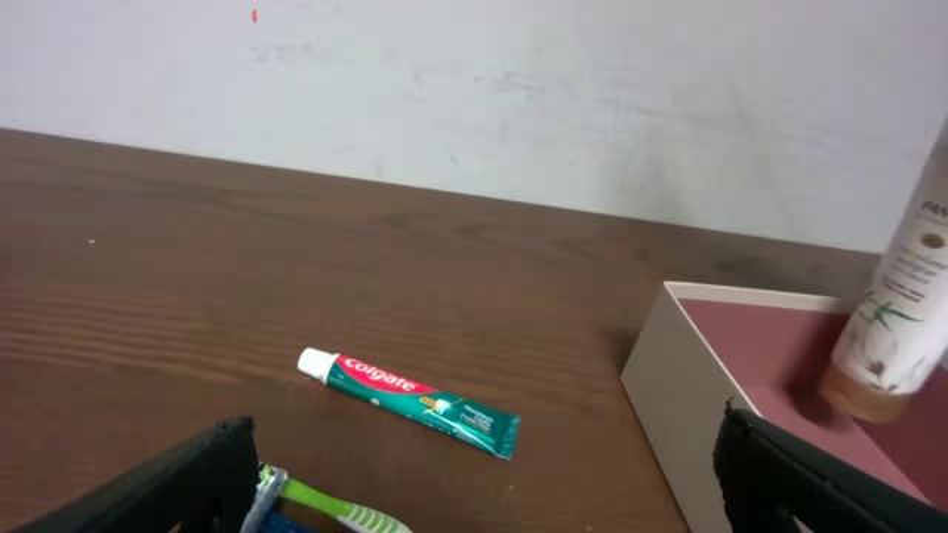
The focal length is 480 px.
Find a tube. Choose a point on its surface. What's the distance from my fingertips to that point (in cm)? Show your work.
Where the fingertips would meet: at (473, 437), depth ≈ 9.5 cm
Tube: at (436, 407), depth ≈ 29.8 cm
Ahead = object depth - fingertip depth = 29.8 - 9.5 = 20.3 cm
Right of the fingertips ≈ -2.5 cm
Down from the fingertips ≈ 5.3 cm
Total distance = √(ahead² + right² + down²) = √(20.3² + (-2.5)² + 5.3²) = 21.1 cm
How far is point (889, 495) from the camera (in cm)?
6.0
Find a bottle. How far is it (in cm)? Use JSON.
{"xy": [890, 348], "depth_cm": 28.8}
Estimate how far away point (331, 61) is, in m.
0.518
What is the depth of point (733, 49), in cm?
53.1
